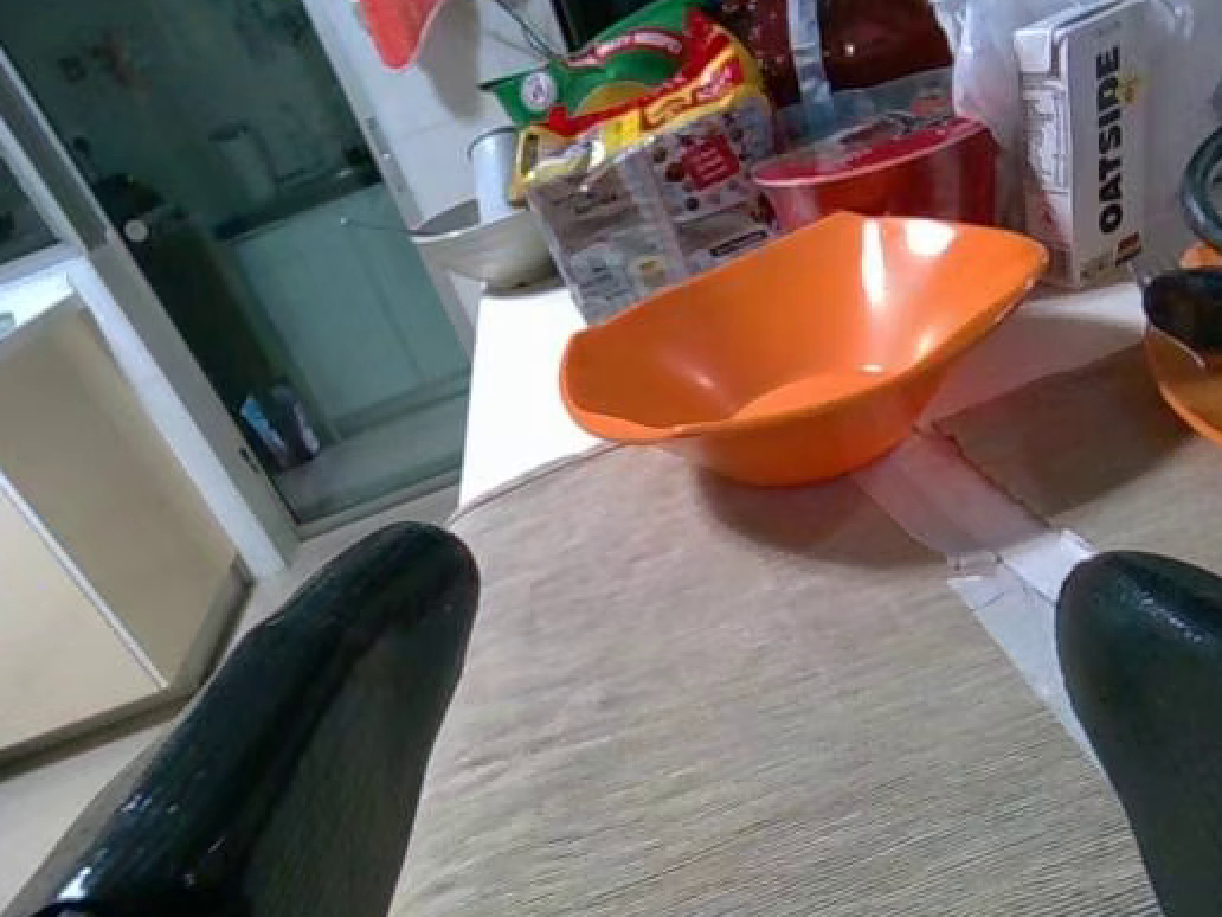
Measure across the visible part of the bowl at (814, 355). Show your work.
Physical span ≈ 17.2 cm
Opposite edges: (624, 443), (1043, 250)
Apparent span = sqrt((1043 - 624)^2 + (443 - 250)^2) = 461 px
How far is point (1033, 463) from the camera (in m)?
0.35
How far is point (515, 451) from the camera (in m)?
0.51
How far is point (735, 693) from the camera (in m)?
0.29
